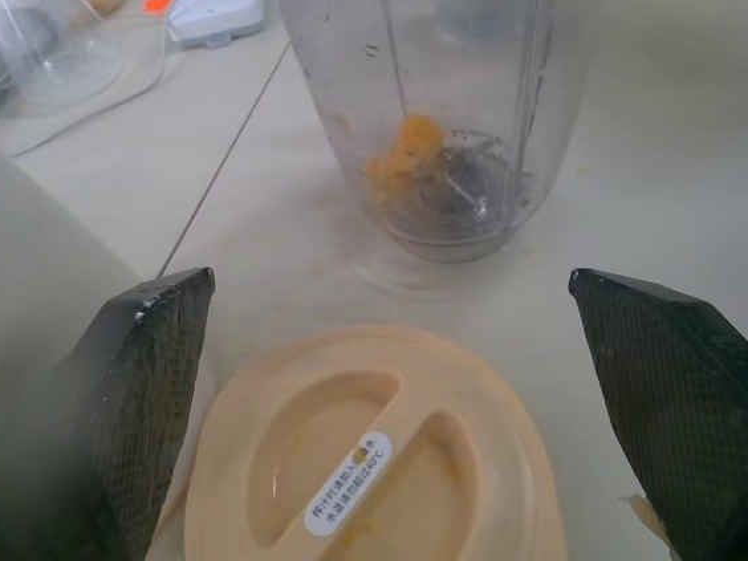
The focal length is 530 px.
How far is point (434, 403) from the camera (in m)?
0.189
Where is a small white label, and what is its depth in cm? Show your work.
Pixel: (337, 498)
Edges: (311, 531), (386, 436)
Span in pixels = √((386 − 311)² + (531 − 436)²) = 121 px
Physical span ≈ 3.8 cm
Depth = focal length × physical span / span in pixels = 530 × 3.8 / 121 = 16.6 cm
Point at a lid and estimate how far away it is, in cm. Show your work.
Pixel: (369, 442)
Edges: (199, 443), (541, 443)
Span in pixels = 541 − 199 = 342 px
Physical span ≈ 12.3 cm
Depth = focal length × physical span / span in pixels = 530 × 12.3 / 342 = 19.1 cm
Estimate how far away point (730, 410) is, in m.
0.060
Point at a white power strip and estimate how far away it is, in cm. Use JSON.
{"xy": [222, 13], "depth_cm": 45.6}
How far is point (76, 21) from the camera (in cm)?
47.6
